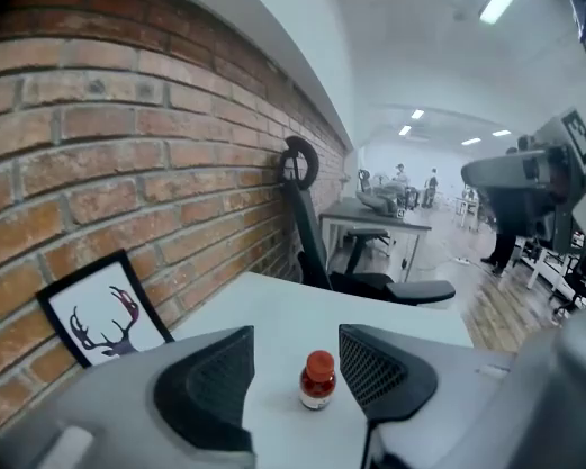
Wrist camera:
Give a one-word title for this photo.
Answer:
Robotics
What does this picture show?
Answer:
A gripper with two dark pads is positioned around a small red-capped bottle on a white table beside a brick wall, with an office chair and a large bright room behind it.
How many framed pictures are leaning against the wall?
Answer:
There is one framed picture leaning against the wall.
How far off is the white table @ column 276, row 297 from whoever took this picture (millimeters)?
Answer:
401
